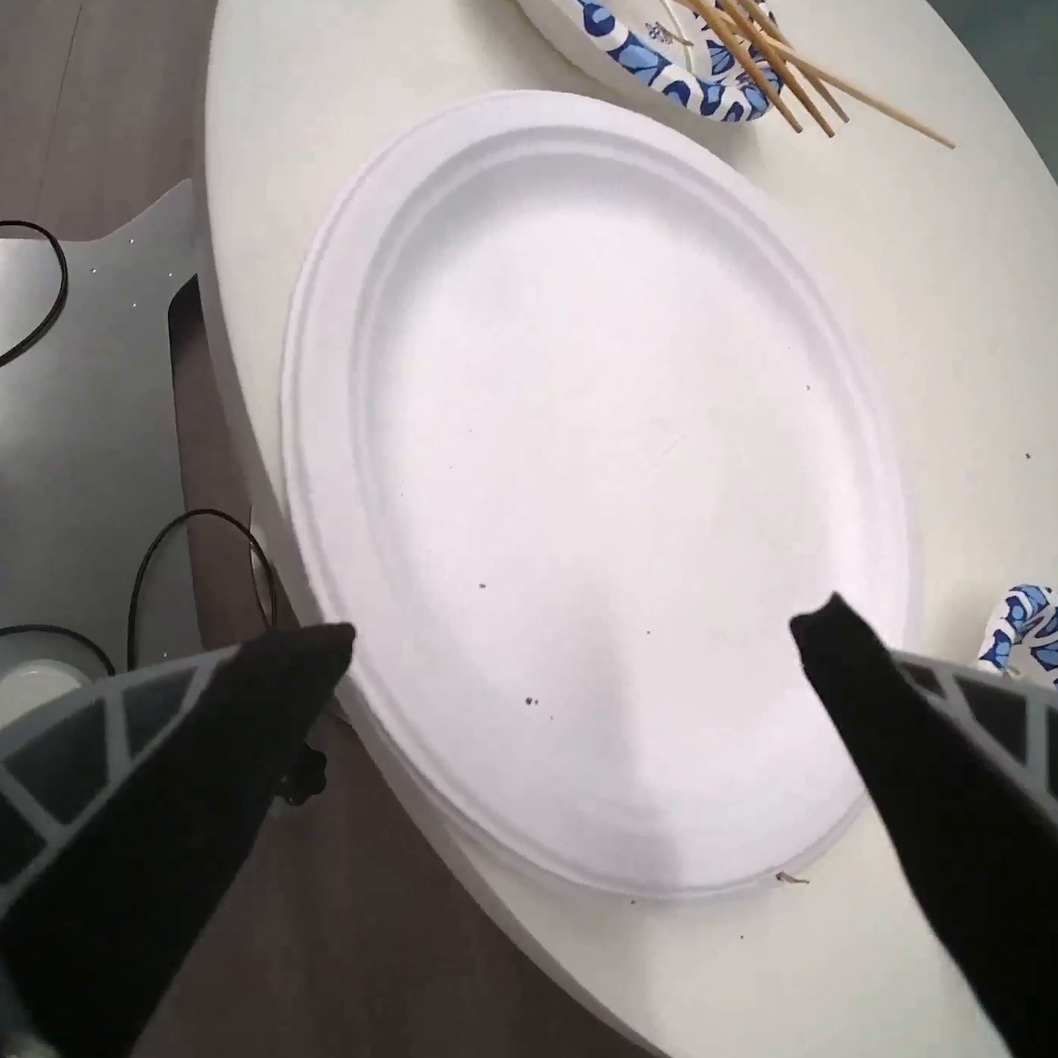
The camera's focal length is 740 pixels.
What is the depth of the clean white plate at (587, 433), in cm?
22.1
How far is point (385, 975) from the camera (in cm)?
81.1
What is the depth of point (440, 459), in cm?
20.6
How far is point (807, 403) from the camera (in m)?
0.315
